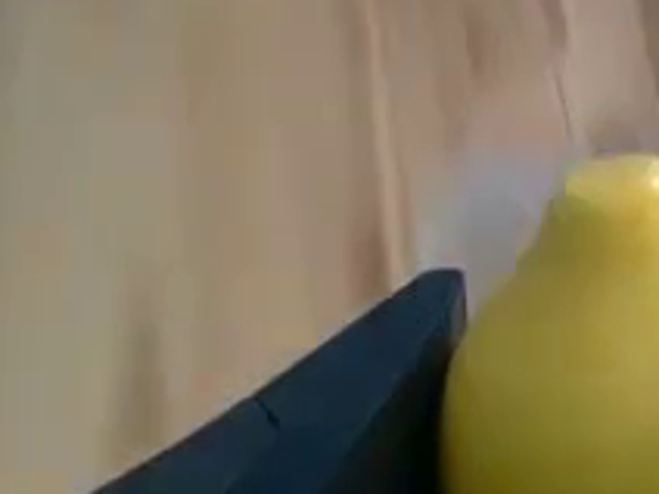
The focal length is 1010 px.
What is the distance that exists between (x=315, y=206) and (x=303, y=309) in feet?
0.142

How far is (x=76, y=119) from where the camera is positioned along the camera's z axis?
19.52 inches

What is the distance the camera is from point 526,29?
42.2 centimetres

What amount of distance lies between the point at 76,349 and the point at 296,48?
15.6cm

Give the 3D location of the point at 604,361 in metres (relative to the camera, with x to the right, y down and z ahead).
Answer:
(0.021, 0.009, 0.077)

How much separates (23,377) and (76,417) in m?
0.032

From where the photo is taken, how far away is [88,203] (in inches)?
18.90

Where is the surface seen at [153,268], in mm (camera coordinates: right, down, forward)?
(-70, 8, 457)

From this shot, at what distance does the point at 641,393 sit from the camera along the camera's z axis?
0.075m

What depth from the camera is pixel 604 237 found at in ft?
0.259

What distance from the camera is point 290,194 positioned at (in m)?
0.443

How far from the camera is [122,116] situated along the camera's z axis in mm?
487

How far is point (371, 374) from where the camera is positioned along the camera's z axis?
0.268 ft

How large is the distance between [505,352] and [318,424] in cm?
1.8

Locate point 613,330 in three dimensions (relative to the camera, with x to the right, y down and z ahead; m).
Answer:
(0.022, 0.007, 0.077)

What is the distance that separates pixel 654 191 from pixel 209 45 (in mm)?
419

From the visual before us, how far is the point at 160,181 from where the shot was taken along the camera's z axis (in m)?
0.469

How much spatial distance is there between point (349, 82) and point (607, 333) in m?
0.379
